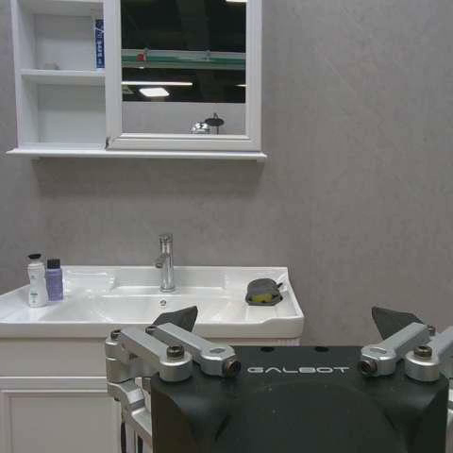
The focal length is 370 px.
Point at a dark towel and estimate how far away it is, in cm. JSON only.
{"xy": [263, 293], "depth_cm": 106.7}
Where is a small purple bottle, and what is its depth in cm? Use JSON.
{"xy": [54, 279], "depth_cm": 106.0}
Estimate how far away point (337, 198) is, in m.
1.282
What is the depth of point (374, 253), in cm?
130.8
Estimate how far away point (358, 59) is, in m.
1.233
